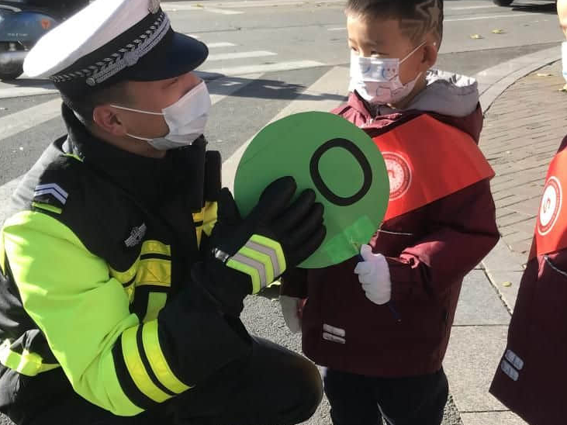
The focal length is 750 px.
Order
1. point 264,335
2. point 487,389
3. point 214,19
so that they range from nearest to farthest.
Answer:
point 487,389
point 264,335
point 214,19

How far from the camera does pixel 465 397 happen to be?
2.80 m

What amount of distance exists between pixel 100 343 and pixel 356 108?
922 millimetres

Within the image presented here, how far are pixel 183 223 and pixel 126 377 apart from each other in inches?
19.2

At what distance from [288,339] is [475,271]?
1082 mm

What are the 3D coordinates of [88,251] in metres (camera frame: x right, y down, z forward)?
(-0.48, 0.10, 1.88)

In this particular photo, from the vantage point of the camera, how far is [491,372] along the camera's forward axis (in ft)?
9.61

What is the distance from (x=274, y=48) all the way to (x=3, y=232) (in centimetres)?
928

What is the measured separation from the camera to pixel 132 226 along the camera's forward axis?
1983mm

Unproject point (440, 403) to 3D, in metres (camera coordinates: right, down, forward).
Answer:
(0.44, 0.54, 2.08)

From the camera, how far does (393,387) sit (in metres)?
2.05

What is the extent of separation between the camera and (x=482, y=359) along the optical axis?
3.02 m

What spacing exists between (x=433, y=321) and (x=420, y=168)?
423 mm

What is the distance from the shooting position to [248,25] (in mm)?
13424

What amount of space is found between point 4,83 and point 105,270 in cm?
768

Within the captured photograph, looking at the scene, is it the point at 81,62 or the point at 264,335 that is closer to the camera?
the point at 81,62

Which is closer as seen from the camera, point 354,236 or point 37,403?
point 354,236

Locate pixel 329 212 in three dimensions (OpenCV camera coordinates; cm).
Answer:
(11, 0, 181)

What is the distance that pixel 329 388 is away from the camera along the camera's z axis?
7.29ft

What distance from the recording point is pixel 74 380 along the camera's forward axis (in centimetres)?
184

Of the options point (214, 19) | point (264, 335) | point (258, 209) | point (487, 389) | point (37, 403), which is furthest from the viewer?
point (214, 19)

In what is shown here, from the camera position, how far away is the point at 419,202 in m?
1.89

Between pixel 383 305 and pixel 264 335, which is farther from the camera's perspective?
pixel 264 335
